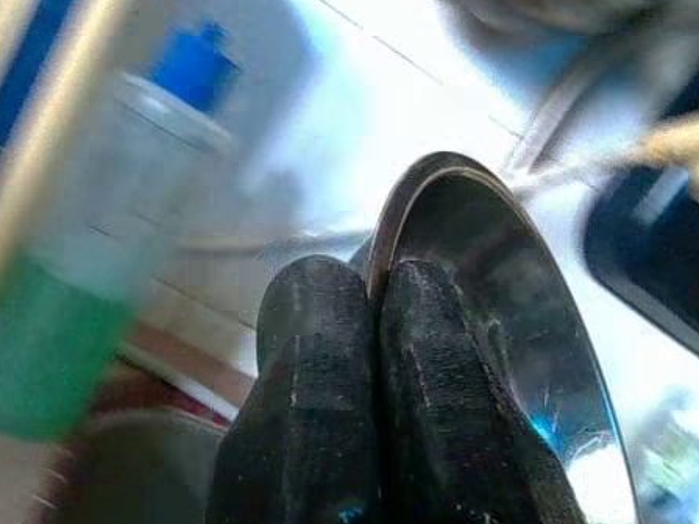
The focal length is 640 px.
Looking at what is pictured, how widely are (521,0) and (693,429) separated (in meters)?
0.387

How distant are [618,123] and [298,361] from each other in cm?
50.3

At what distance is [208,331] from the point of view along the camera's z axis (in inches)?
18.67

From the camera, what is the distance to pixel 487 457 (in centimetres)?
6.2

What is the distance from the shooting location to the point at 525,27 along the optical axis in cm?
41.6

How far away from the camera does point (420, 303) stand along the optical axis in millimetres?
85

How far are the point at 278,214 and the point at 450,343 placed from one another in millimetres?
395

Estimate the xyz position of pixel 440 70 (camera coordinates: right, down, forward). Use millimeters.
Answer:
(67, -141, 466)

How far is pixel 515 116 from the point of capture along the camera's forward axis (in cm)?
48.6

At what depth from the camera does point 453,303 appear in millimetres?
86

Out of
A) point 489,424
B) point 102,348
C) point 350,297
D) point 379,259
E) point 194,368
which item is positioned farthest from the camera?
point 194,368

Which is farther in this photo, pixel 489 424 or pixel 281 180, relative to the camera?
pixel 281 180

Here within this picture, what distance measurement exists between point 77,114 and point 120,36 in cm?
3.7

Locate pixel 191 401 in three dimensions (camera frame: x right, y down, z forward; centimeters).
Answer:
(-10.4, 9.2, 40.6)

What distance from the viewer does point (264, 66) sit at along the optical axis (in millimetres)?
436

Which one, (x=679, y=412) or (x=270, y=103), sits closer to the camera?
(x=270, y=103)

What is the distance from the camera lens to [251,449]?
6.1 cm

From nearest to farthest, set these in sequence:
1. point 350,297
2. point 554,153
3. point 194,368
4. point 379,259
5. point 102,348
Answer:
1. point 350,297
2. point 379,259
3. point 102,348
4. point 194,368
5. point 554,153

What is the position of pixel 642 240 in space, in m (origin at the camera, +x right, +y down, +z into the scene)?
(0.229, -0.016, 0.500)

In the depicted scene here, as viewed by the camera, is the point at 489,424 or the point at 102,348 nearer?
the point at 489,424

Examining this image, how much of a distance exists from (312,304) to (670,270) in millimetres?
499

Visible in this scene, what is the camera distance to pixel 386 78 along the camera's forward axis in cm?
45.9
